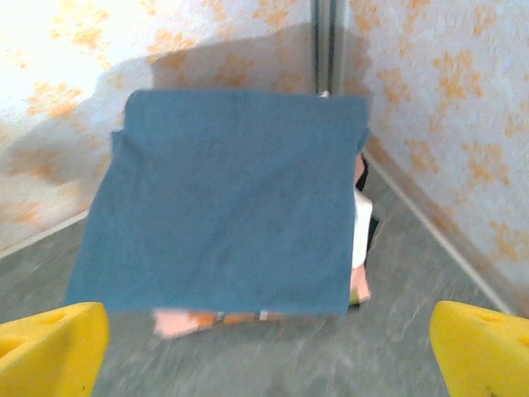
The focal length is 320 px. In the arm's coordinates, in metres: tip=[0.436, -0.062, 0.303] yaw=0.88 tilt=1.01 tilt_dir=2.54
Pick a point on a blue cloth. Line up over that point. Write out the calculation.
Blue cloth: pixel (223, 211)
Spot straight below the gripper: (311, 372)
Offset right in the image ≈ -0.062 m
Offset up in the image ≈ 0.119 m
Image right, in the arm's axes = (cos(yaw), sin(yaw)) = (cos(0.88), sin(0.88)) = (0.637, 0.771)
Image up, in the arm's axes = (-sin(yaw), cos(yaw)) = (-0.771, 0.637)
Move = offset right × image right + offset up × image up = -0.062 × (0.637, 0.771) + 0.119 × (-0.771, 0.637) = (-0.131, 0.028) m
Target = tip + move = (0.436, -0.062) + (-0.131, 0.028) = (0.305, -0.034) m
Length of the move = √((-0.131)² + 0.028²) = 0.134 m
Lined up before the move (within 0.02 m)? 0.134 ≥ 0.02, so no
